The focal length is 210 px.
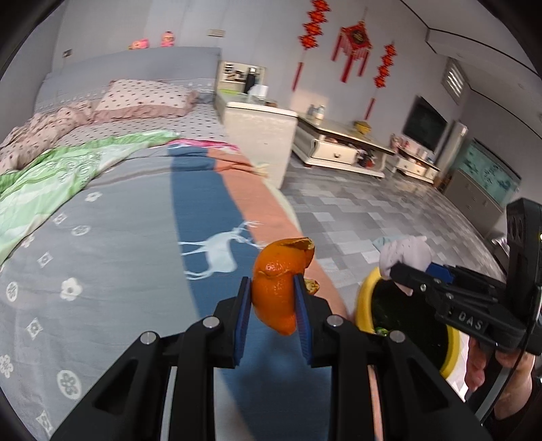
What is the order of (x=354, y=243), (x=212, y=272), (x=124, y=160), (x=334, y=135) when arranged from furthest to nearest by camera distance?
(x=334, y=135)
(x=354, y=243)
(x=124, y=160)
(x=212, y=272)

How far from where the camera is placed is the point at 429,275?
13.4 cm

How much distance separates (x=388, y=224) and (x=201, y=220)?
1.71 meters

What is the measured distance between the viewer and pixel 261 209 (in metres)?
0.45

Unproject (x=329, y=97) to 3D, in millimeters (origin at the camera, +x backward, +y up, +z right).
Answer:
(-2163, 1676, 732)

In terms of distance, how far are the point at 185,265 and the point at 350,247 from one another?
1144mm

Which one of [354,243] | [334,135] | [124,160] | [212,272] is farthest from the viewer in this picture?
[334,135]

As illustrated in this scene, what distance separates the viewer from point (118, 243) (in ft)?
1.00

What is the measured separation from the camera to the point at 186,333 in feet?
0.23

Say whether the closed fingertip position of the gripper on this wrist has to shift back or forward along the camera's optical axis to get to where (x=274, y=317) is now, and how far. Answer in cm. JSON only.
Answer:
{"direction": "back", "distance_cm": 1.8}

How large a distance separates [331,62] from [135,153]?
245.6 cm

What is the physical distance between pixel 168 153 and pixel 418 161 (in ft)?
13.87

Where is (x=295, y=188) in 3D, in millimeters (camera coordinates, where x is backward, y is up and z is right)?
(-1652, 345, 196)

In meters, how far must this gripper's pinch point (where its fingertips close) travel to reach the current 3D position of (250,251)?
0.22

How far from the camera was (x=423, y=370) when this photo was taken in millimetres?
44

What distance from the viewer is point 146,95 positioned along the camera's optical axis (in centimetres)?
104.6

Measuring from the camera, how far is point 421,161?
313.7cm

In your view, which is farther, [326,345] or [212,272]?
[212,272]

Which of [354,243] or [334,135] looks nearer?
[354,243]

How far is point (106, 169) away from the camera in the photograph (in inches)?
18.26

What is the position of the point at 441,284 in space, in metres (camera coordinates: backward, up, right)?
(-0.116, -0.041, 0.131)

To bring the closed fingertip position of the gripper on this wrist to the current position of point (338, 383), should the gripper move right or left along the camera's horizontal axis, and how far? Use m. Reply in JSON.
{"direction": "right", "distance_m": 0.021}

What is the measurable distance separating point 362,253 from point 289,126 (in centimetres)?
92.5

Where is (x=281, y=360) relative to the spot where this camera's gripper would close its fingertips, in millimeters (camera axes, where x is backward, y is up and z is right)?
(-92, -125, 14)

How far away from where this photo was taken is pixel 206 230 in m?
0.37

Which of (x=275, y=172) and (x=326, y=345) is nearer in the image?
(x=326, y=345)

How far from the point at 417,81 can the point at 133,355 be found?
4.13m
